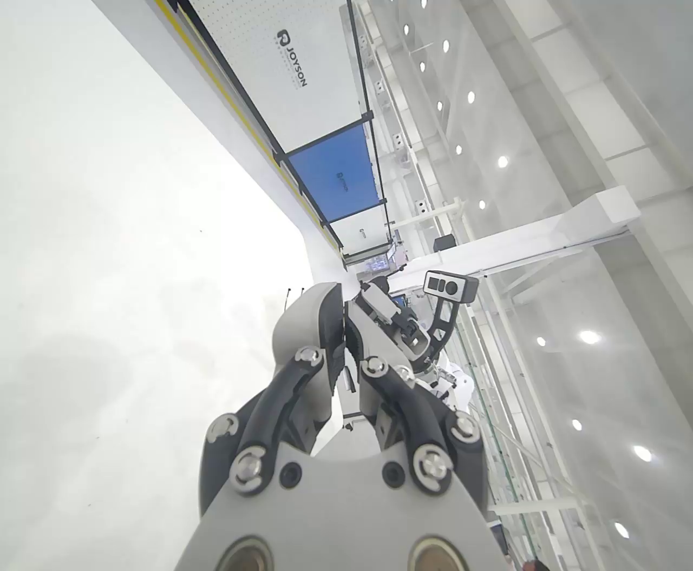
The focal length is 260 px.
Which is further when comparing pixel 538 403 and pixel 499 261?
pixel 538 403

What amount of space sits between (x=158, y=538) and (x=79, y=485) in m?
0.08

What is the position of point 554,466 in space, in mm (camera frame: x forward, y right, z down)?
(4332, 3903, 3032)

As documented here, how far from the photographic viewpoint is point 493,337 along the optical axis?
5.37m

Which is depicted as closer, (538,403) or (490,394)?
(538,403)

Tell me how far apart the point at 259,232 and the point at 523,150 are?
4928 mm

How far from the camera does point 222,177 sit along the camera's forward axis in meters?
0.41

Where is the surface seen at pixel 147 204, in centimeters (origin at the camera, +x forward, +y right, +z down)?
(26.1, -21.1, -10.6)

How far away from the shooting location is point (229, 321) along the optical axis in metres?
0.34

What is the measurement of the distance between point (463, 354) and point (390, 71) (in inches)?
269.65

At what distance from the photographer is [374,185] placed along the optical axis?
2935mm

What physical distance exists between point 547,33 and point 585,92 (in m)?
0.96

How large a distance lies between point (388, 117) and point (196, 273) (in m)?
6.90

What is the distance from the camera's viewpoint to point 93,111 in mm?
225

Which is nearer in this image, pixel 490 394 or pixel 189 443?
pixel 189 443

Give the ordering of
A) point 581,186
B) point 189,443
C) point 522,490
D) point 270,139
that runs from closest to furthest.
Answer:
point 189,443
point 270,139
point 581,186
point 522,490

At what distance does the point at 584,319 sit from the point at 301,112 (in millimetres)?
4510

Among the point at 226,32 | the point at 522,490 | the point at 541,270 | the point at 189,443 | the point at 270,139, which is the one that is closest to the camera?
the point at 189,443

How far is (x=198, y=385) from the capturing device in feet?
0.85

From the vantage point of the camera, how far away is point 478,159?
4663mm

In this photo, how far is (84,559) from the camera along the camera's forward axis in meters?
0.14

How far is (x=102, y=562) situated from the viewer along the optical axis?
14.3cm

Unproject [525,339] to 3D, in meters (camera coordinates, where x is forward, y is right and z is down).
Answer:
(4.782, 3.634, 0.753)
